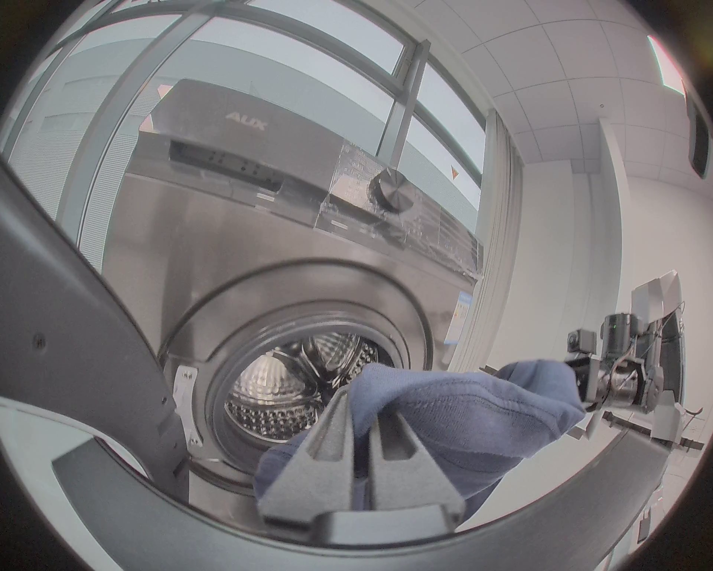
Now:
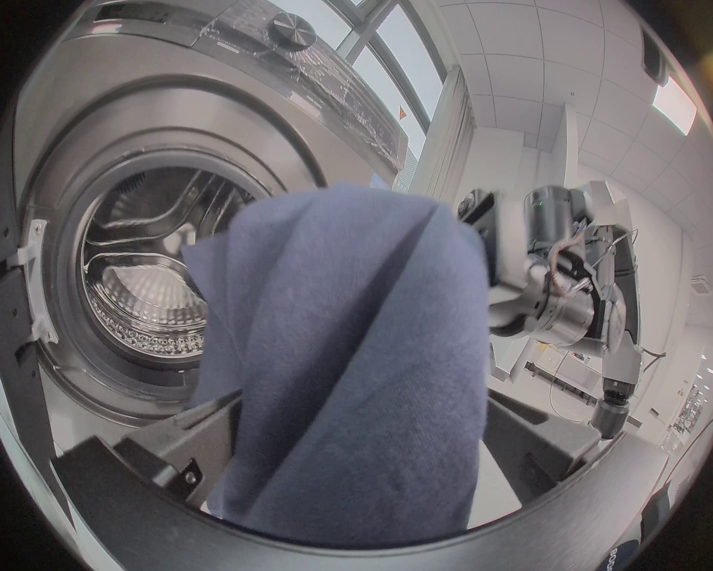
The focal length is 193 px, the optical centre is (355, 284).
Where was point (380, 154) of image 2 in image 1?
[464, 275]
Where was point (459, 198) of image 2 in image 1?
[521, 244]
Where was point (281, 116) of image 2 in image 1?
[395, 277]
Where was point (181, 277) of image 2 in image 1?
[284, 363]
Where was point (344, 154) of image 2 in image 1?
[439, 288]
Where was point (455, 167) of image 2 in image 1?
[512, 213]
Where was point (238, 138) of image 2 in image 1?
[364, 301]
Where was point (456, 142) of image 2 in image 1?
[509, 188]
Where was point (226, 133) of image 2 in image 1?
[355, 299]
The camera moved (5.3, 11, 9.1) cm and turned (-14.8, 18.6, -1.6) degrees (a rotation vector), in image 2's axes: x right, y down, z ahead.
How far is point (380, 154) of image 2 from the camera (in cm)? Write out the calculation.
In image 1: (464, 275)
Lens distortion: too large to triangulate
Estimated depth ≈ 28.5 cm
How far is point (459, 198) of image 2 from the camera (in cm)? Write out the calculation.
In image 1: (521, 244)
Lens distortion: too large to triangulate
Estimated depth ≈ 206.7 cm
